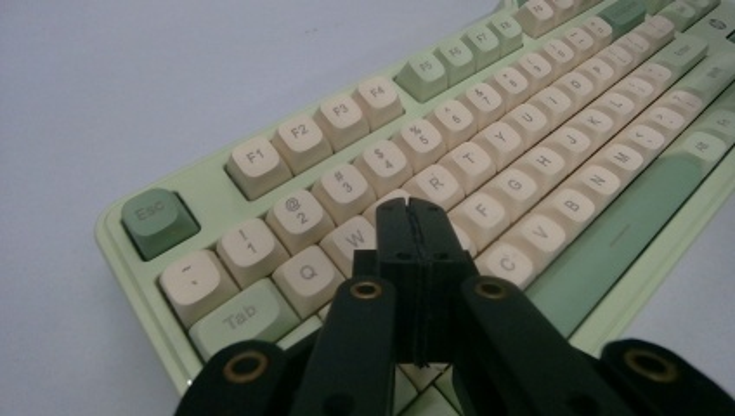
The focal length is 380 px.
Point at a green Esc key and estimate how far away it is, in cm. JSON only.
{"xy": [158, 222], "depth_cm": 11.7}
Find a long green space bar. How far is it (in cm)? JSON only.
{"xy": [624, 234], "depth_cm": 13.2}
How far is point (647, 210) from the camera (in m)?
0.139
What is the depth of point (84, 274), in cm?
14.7
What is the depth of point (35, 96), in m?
0.201
